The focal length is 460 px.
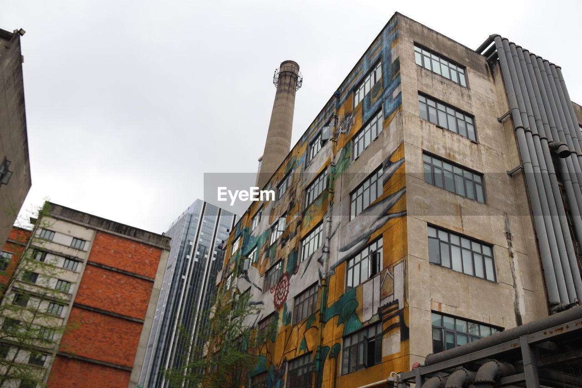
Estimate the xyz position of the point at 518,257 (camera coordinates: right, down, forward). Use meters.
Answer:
(9.98, 2.80, 20.27)

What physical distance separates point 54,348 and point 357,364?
24760mm

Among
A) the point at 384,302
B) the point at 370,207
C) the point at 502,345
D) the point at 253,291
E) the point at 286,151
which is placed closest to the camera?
the point at 502,345

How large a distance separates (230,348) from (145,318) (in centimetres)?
1349

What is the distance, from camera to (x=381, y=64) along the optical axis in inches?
1011

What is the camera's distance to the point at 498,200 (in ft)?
70.3

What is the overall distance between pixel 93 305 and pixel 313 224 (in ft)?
65.5

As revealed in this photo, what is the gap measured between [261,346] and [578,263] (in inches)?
706

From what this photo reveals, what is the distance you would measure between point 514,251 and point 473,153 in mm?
5030

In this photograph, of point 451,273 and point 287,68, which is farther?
point 287,68

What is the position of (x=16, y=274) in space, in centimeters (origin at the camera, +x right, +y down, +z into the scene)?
(-1314, 387, 2205)

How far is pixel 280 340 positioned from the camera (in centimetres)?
2658

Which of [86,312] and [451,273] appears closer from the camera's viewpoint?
[451,273]

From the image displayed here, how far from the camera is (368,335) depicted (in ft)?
60.5

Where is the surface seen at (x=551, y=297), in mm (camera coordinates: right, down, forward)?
(10627, 4214, 18828)

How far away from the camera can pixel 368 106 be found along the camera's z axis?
83.7 feet

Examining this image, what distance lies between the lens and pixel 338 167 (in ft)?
87.5

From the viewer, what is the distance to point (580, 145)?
82.8 ft

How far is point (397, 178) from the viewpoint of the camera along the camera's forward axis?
20062 mm

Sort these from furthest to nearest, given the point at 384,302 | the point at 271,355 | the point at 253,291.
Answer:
the point at 253,291 → the point at 271,355 → the point at 384,302

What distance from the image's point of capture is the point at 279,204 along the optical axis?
115 ft

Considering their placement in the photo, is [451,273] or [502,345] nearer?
[502,345]

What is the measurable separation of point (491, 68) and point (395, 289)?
53.4 ft
